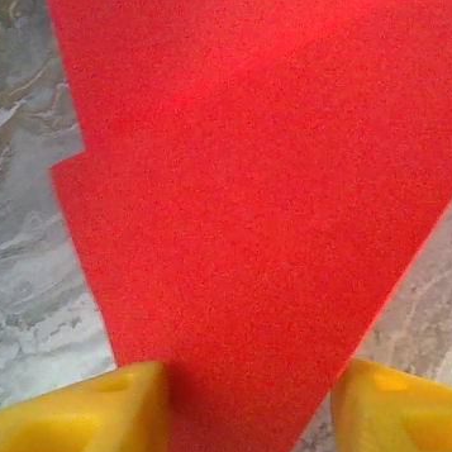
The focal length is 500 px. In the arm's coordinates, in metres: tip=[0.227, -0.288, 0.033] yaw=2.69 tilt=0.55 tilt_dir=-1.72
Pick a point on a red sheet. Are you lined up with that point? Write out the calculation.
Red sheet: pixel (298, 124)
Spot straight below the gripper: (250, 383)
Gap right in the picture ~ 0.010 m
Gap up in the picture ~ 0.050 m
Picture right, in the arm's axes = (cos(yaw), sin(yaw)) = (cos(2.69), sin(2.69)) = (-0.900, 0.436)
Picture up, in the arm's axes = (-sin(yaw), cos(yaw)) = (-0.436, -0.900)
Move = gap right * picture right + gap up * picture up = 0.010 * (-0.900, 0.436) + 0.050 * (-0.436, -0.900) = (-0.031, -0.041) m
Target = tip + move = (0.227, -0.288) + (-0.031, -0.041) = (0.196, -0.329) m
Length of the move = sqrt((-0.031)**2 + (-0.041)**2) = 0.051 m
Lined up (within 0.02 m)? 0.051 >= 0.02, so no
